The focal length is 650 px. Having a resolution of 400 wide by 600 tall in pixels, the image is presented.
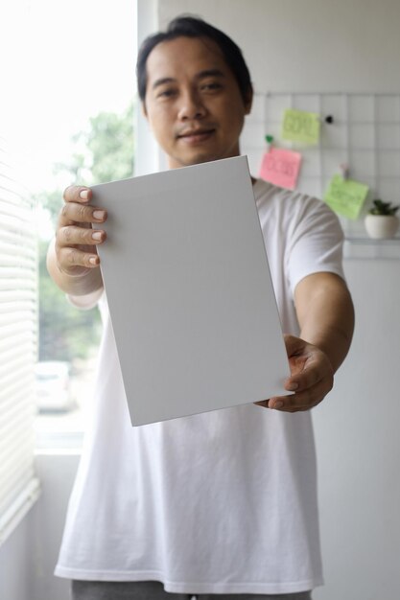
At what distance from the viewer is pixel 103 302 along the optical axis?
50.4 inches

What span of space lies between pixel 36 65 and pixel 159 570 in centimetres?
144

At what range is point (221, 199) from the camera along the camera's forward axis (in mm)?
827

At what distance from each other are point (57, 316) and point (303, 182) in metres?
0.85

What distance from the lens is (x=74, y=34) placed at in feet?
6.20

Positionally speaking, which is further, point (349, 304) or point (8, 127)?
point (8, 127)

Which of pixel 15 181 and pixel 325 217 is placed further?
pixel 15 181

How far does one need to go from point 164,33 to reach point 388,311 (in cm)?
94

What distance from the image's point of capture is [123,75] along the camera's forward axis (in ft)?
6.23

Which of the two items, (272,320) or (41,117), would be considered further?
(41,117)

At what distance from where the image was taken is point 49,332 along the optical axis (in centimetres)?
201

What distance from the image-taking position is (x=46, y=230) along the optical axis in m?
1.93

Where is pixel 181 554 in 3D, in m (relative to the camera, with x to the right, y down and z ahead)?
(-0.03, 0.45, 1.13)

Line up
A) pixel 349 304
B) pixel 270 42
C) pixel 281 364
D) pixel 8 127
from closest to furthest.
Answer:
pixel 281 364
pixel 349 304
pixel 8 127
pixel 270 42

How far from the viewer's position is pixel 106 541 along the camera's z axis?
1171mm

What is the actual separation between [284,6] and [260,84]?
22 centimetres

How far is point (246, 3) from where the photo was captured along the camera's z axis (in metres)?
1.72

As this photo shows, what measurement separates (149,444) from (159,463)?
0.05 metres

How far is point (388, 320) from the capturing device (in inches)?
69.0

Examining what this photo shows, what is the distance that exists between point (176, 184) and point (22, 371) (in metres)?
0.91

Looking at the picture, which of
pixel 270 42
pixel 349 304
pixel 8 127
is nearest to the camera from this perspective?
pixel 349 304

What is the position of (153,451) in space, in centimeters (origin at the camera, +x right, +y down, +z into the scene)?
(-8, 28, 118)

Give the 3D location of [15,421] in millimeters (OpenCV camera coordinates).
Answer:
(-428, 282, 1502)
